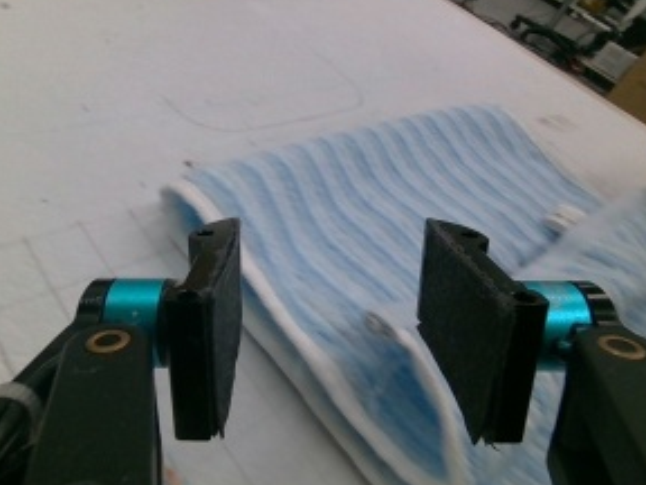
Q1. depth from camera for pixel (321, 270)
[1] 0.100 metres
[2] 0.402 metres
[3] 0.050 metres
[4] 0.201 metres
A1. 4

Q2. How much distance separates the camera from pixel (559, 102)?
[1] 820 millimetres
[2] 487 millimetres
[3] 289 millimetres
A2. 2

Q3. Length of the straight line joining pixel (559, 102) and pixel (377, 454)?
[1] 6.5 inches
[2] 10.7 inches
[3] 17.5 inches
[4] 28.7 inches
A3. 3

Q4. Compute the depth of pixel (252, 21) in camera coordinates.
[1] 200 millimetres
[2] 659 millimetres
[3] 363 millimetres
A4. 3

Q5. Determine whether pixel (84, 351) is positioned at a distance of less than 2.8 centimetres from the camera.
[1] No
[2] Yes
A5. 1

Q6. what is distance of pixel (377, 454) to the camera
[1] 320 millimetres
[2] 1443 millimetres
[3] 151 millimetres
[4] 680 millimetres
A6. 3

